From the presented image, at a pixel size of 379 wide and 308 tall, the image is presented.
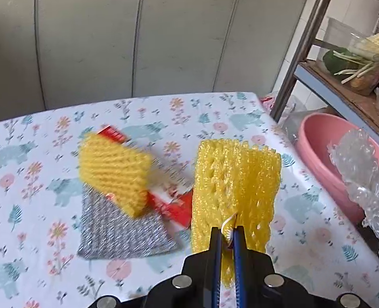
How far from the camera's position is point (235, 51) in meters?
1.06

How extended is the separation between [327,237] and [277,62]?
45.04 inches

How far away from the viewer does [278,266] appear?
0.697 ft

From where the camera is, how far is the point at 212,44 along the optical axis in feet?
3.31

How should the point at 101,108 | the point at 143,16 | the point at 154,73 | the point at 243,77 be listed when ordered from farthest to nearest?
the point at 243,77, the point at 154,73, the point at 143,16, the point at 101,108

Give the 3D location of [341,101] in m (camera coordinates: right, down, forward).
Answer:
(0.363, -0.137, 0.503)

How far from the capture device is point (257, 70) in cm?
118.3

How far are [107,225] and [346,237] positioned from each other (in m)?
0.27

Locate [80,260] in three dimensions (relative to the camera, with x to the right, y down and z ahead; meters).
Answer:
(-0.103, 0.093, 0.194)

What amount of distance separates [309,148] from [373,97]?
1.339 ft

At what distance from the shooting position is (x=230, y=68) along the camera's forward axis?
3.699 ft

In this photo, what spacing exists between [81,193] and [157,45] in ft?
2.75

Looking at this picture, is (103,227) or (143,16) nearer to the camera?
(103,227)

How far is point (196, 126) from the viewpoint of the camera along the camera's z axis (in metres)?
0.36

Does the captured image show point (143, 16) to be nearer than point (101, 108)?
No

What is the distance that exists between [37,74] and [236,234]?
3.302ft

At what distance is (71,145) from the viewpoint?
29.3cm

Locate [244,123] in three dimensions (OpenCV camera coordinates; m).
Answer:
(0.086, -0.048, 0.378)

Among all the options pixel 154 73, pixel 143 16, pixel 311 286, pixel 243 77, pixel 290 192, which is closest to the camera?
pixel 311 286

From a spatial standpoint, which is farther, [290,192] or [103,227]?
[290,192]

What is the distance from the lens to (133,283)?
18.6 cm

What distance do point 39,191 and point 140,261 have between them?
5.60 inches

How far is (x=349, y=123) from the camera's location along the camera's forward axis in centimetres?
43.4
